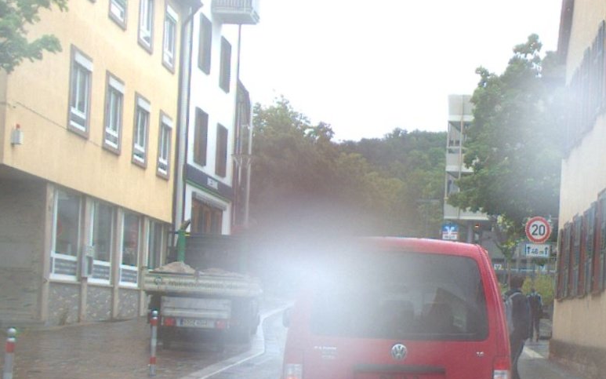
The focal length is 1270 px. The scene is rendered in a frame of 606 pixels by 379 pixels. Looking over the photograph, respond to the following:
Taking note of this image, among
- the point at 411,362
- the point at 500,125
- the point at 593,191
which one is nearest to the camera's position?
the point at 411,362

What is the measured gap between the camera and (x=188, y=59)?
1705 inches

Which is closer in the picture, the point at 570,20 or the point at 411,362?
the point at 411,362

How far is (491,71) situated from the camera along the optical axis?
36112mm

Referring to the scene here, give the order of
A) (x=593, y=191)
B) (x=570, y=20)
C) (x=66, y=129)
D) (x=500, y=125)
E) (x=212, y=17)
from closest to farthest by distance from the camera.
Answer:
1. (x=593, y=191)
2. (x=570, y=20)
3. (x=66, y=129)
4. (x=500, y=125)
5. (x=212, y=17)

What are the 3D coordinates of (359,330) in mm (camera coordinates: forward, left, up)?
(8581, -377, -909)

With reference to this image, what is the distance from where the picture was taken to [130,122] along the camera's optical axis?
3672cm

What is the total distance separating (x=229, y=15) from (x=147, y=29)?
945cm

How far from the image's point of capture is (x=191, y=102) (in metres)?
43.9

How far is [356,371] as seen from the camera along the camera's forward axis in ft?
27.7

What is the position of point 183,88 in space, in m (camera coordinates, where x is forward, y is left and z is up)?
(43.12, 3.89, 3.15)

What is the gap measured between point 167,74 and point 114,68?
6.30 meters

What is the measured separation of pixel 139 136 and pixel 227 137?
1207 cm

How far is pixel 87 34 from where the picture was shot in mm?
32460

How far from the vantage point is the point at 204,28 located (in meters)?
45.1

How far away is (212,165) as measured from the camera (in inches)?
1859

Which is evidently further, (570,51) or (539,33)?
(539,33)

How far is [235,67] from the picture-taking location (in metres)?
51.0

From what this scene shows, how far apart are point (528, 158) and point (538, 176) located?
10.9 ft

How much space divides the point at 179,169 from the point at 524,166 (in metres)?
13.2

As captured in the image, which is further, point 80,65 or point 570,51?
point 80,65

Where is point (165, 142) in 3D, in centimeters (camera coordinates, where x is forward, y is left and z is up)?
(4151, 431, 139)

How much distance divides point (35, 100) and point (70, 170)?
301 cm
